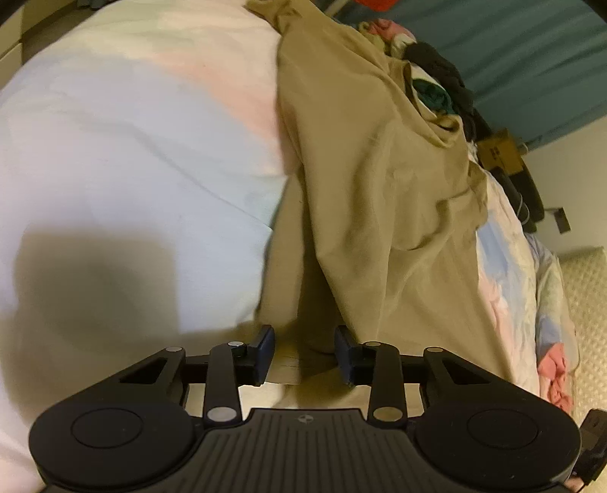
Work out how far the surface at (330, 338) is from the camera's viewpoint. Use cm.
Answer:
17.7 cm
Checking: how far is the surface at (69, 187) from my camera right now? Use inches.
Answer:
4.2 in
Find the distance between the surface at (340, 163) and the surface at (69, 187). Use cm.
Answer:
20.2 cm
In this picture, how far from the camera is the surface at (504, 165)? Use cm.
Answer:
142.1 cm
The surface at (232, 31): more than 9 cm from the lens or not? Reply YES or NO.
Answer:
YES
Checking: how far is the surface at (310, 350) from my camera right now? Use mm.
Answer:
171 mm
